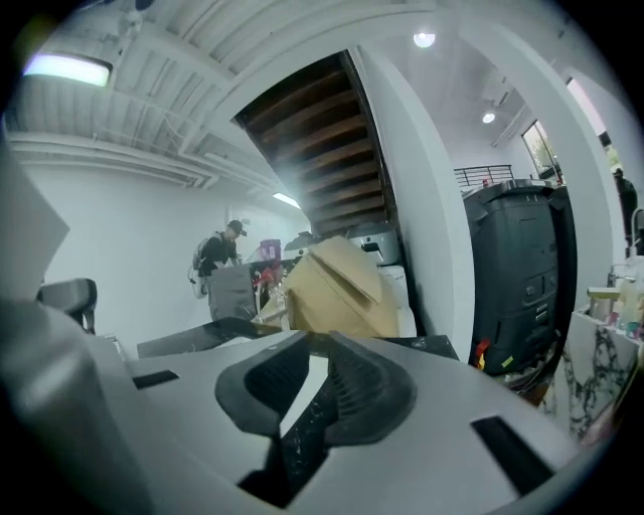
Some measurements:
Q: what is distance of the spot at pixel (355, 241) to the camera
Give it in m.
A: 1.499m.
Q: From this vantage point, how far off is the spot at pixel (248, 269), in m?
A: 0.866m.
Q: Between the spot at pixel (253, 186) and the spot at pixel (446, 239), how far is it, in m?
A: 3.340m.
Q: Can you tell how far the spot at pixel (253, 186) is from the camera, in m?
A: 2.875m.
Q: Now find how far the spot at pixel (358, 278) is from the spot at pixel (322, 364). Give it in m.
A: 0.273m.
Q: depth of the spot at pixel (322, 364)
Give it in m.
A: 0.362m.
